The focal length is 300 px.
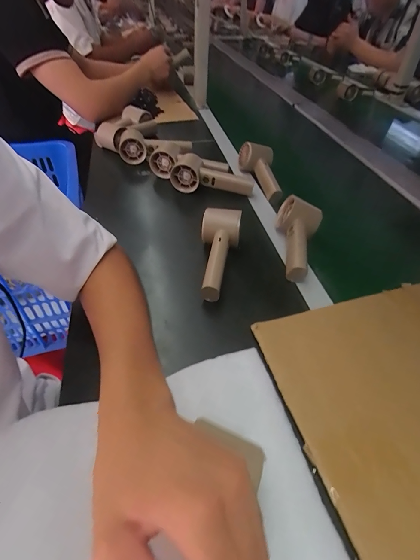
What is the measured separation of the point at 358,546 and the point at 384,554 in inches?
0.76

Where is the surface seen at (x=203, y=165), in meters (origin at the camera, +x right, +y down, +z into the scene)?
(-0.012, -0.228, 0.597)

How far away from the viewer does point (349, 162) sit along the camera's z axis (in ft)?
2.758

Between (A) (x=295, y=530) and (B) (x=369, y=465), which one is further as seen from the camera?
(B) (x=369, y=465)

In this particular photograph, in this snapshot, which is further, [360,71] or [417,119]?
[360,71]

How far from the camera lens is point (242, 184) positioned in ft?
1.845

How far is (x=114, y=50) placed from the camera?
1422 millimetres

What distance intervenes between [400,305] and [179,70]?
1.189m

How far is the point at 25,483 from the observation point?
25.4 cm

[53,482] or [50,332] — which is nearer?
[53,482]

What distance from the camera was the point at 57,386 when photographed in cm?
45.1

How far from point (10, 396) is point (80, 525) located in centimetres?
13.4

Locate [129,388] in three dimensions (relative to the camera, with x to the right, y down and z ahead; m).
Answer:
(-0.056, 0.075, 0.207)

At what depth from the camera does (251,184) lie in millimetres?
563

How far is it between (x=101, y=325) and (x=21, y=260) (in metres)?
0.087

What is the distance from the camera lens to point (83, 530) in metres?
0.243

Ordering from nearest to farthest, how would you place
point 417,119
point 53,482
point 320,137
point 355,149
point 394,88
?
point 53,482 → point 355,149 → point 320,137 → point 417,119 → point 394,88

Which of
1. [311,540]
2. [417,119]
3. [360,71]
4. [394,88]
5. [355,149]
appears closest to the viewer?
[311,540]

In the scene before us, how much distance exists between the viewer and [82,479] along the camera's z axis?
26.5 centimetres

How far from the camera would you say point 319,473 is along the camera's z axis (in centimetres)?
26.3

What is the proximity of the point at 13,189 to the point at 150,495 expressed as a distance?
0.239m

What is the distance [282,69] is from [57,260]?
5.376 feet

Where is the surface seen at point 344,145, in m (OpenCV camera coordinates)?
(0.356, -0.355, 0.791)
